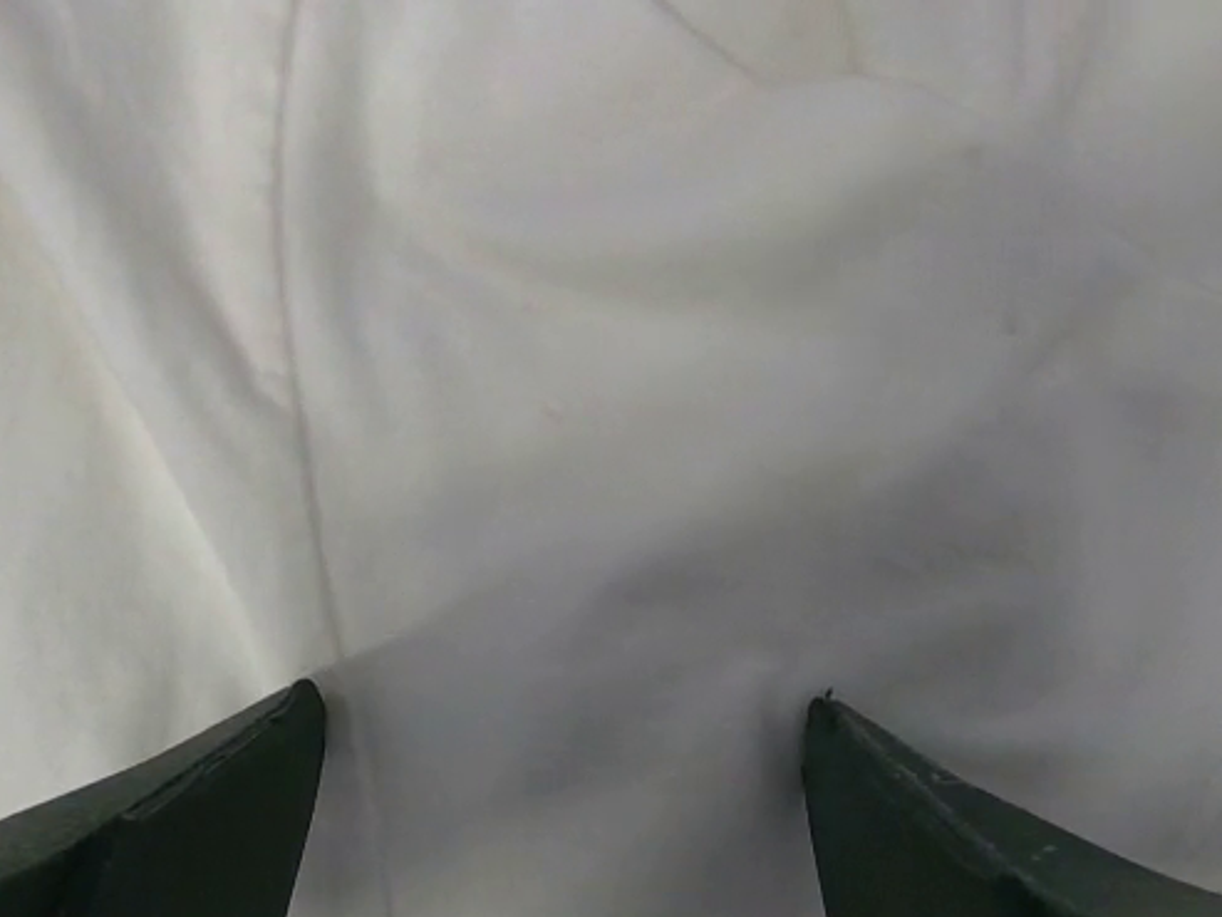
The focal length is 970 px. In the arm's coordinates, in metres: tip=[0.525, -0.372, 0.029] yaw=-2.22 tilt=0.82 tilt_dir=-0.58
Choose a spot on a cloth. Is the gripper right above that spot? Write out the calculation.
Cloth: pixel (588, 382)
Spot straight below the gripper: (565, 708)
Gap right in the picture ~ 0.003 m
Gap up in the picture ~ 0.051 m
Picture right, in the arm's axes = (cos(yaw), sin(yaw)) = (cos(-2.22), sin(-2.22)) = (-0.605, -0.797)
Picture up, in the arm's axes = (-sin(yaw), cos(yaw)) = (0.797, -0.605)
Move = gap right * picture right + gap up * picture up = 0.003 * (-0.605, -0.797) + 0.051 * (0.797, -0.605) = (0.039, -0.033) m
Goal = tip + move = (0.525, -0.372) + (0.039, -0.033) = (0.564, -0.405) m
Length of the move = sqrt(0.039**2 + (-0.033)**2) = 0.051 m
Lined up (within 0.02 m)? 0.051 >= 0.02, so no
